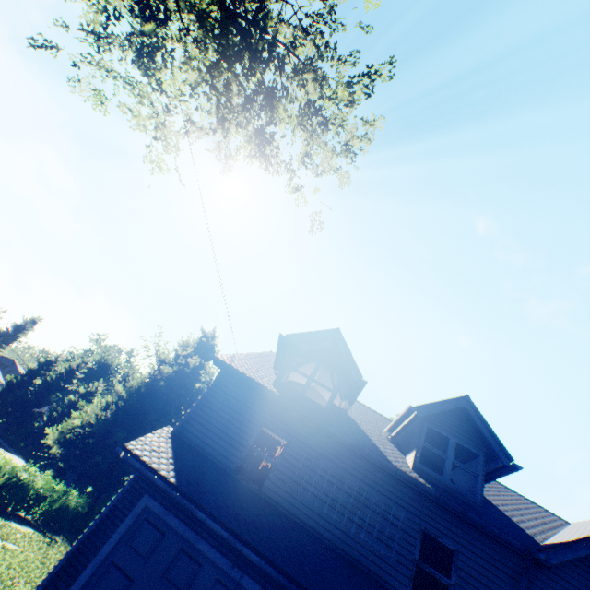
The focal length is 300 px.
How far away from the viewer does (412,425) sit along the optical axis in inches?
424

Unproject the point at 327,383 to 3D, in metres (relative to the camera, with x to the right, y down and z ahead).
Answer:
(1.38, 3.73, 12.48)

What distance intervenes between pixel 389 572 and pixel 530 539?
448 centimetres

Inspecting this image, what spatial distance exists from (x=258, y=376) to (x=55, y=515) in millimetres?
20842

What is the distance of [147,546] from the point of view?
269 inches

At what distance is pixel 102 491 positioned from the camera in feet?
100

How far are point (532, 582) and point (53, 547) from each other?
1933 cm

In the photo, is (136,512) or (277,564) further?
(136,512)

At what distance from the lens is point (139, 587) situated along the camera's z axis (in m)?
6.37

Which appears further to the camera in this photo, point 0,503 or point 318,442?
point 0,503

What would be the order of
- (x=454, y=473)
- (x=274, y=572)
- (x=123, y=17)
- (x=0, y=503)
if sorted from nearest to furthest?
(x=274, y=572)
(x=123, y=17)
(x=454, y=473)
(x=0, y=503)

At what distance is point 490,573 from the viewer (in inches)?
289

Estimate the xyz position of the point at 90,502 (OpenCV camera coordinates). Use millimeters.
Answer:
(-17013, 17320, 24578)

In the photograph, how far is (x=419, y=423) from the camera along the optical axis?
10.1 meters

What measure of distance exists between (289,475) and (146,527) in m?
3.62

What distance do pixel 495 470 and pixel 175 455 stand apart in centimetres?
969

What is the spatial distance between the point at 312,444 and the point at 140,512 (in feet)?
15.4

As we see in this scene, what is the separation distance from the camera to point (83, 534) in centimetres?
668

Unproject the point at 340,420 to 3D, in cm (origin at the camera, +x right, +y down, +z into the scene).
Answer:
(157, 433, 1015)

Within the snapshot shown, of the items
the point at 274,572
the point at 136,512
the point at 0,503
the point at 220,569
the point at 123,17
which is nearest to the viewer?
the point at 274,572

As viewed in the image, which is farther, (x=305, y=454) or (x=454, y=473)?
(x=454, y=473)

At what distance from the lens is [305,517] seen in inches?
299

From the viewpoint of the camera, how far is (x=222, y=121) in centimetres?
755
